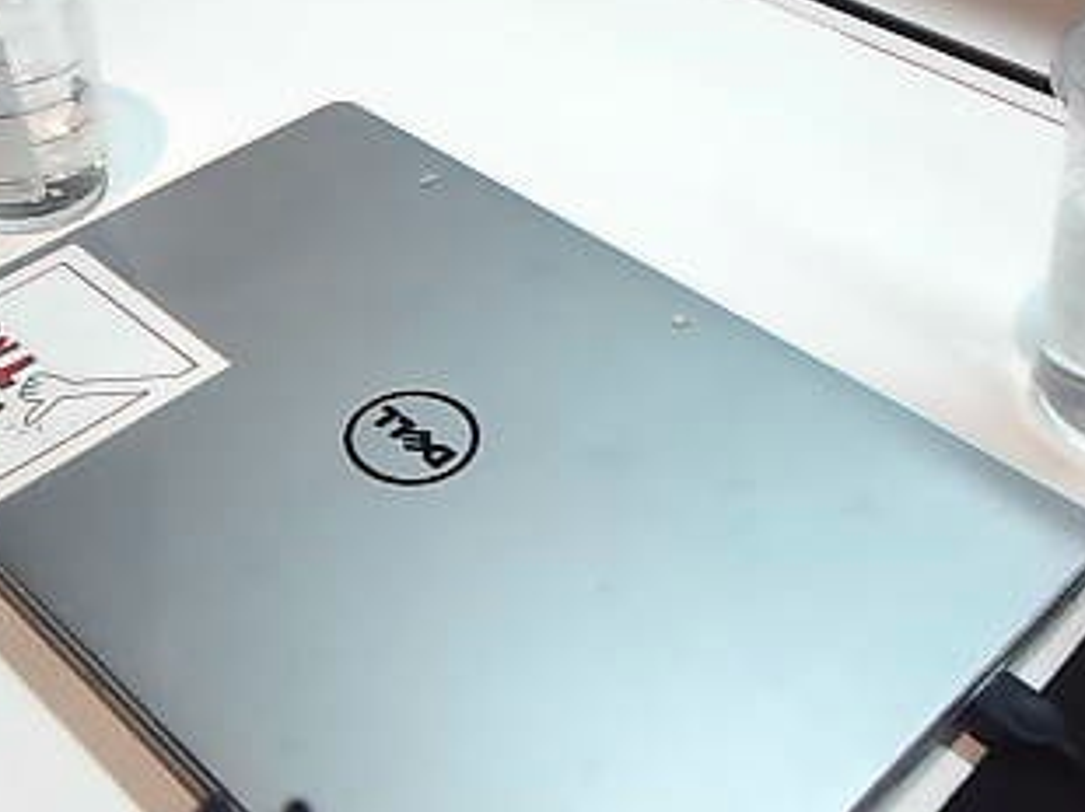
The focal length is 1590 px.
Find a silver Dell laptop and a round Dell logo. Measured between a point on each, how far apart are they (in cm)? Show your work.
Silver Dell laptop: pixel (456, 537), depth ≈ 44.0 cm
Round Dell logo: pixel (411, 439), depth ≈ 47.1 cm
Offset in the image plane ≈ 2.7 cm
Depth offset = 47.1 − 44.0 = 3.1 cm
Straight-line distance = √(offset in the image plane² + depth offset²) = √(2.7² + 3.1²) = 4.1 cm
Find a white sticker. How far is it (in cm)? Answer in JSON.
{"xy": [22, 376], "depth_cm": 49.8}
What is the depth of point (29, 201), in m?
0.58
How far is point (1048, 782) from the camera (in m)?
0.39
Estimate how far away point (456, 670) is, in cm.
40.4
